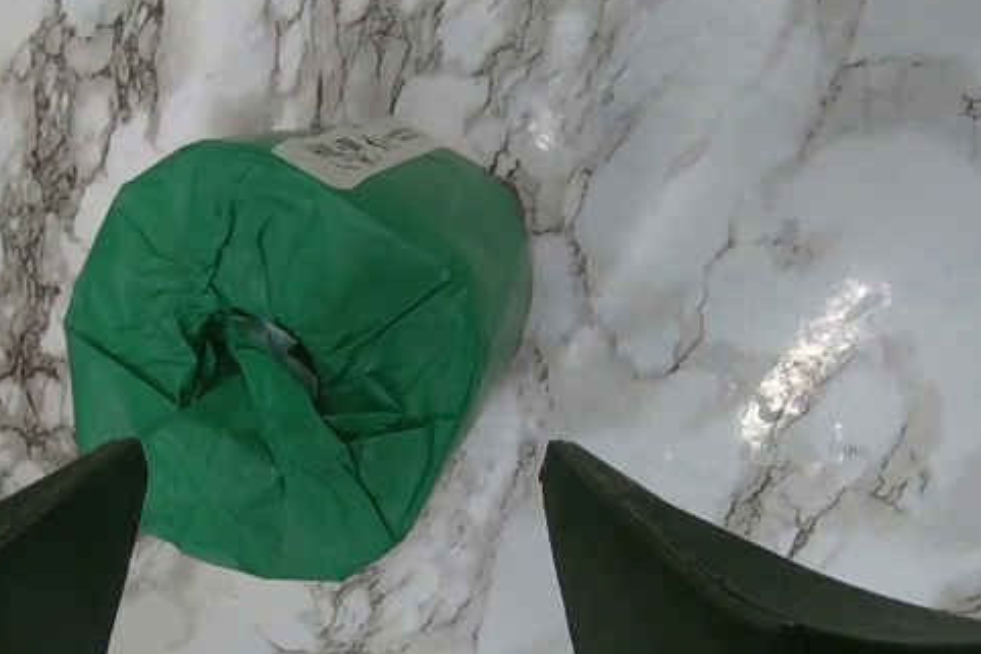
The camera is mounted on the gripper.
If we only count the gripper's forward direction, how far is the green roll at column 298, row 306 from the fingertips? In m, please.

around 0.045 m

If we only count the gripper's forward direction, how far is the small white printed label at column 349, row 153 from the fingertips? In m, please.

around 0.083 m

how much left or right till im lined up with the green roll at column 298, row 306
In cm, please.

left 1.1 cm

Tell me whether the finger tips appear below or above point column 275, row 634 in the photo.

above

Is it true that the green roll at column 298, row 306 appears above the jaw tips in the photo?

yes

